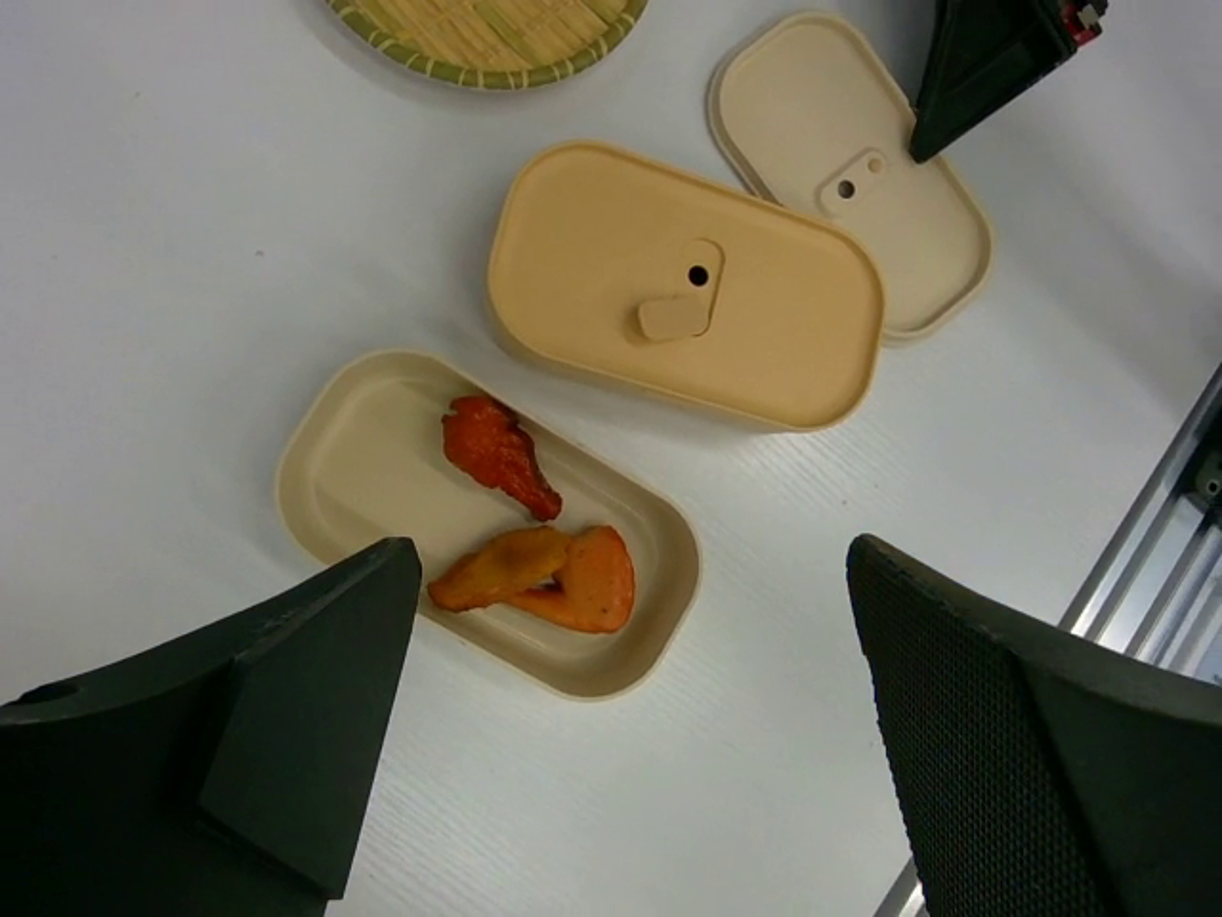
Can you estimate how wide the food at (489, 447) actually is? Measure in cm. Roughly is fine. 3
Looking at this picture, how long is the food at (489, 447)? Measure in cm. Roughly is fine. 6
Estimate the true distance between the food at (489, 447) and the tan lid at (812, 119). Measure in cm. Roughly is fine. 26
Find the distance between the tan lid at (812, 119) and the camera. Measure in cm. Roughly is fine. 41
